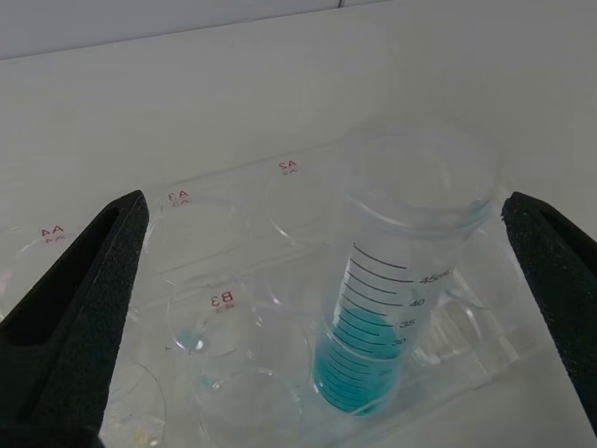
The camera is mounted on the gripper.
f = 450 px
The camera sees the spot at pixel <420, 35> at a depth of 34 cm.
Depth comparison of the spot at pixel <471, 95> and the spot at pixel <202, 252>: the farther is the spot at pixel <471, 95>.
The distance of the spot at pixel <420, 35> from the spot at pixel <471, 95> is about 7 cm.
